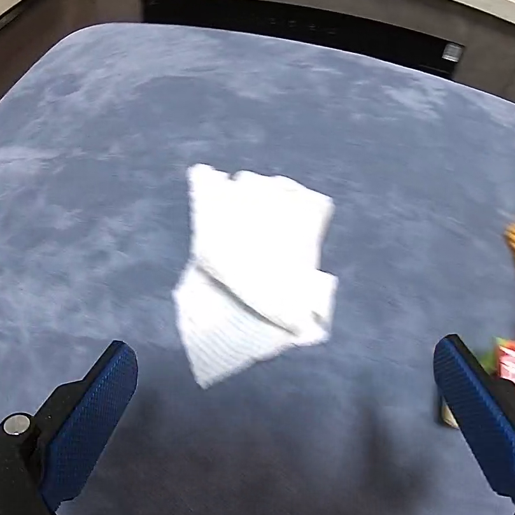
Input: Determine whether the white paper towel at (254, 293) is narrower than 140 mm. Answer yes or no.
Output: Yes
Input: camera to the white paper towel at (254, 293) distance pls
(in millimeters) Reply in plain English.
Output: The white paper towel at (254, 293) has a depth from the camera of 179 mm.
